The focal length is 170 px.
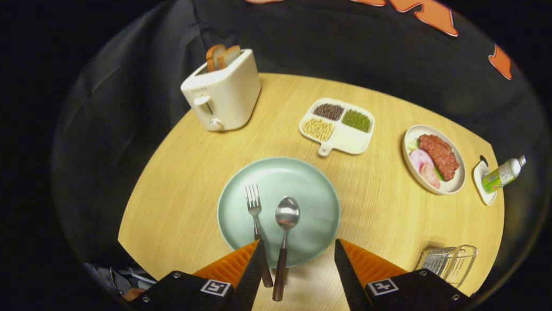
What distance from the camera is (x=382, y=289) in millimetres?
46

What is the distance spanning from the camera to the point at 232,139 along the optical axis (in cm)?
43.8

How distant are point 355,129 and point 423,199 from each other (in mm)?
246

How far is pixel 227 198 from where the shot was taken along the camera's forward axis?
0.31 m

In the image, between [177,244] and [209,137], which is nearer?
[177,244]

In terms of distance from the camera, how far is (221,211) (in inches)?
11.38

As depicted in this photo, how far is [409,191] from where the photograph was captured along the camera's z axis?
27.1 centimetres

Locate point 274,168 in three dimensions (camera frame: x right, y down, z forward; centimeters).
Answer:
(-0.4, 3.0, 34.3)

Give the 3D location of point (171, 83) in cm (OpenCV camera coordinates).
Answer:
(-47.4, -37.3, 59.7)

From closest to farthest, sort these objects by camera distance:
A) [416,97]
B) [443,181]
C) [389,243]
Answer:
[389,243] → [443,181] → [416,97]

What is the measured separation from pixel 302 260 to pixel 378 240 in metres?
0.15

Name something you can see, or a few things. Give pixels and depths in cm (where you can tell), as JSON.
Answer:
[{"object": "fork", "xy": [255, 213], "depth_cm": 29.7}, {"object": "wire cutlery holder", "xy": [451, 263]}, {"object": "toaster", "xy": [223, 90], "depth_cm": 31.7}, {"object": "green plate", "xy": [312, 187], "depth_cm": 30.9}]

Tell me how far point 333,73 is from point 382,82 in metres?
0.18

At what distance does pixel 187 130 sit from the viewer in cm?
48.9

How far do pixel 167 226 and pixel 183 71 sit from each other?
0.67 meters

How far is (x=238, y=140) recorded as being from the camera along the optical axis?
0.43 metres

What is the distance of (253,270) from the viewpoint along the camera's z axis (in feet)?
0.31

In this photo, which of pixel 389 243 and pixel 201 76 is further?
pixel 201 76
